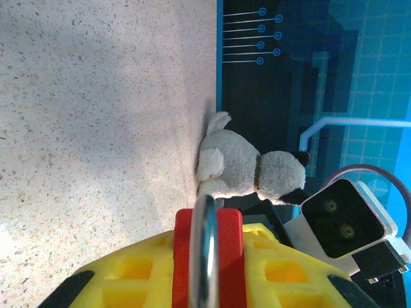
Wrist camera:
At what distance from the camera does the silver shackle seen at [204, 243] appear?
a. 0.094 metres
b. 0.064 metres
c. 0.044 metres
b
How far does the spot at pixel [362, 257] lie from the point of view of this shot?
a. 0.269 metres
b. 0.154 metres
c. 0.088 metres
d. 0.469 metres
b
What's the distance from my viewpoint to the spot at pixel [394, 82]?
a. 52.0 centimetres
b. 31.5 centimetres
a
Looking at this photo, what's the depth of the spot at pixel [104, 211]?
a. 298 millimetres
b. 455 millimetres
a
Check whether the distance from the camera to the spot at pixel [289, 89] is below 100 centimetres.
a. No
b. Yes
b
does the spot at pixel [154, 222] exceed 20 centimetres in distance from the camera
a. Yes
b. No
a
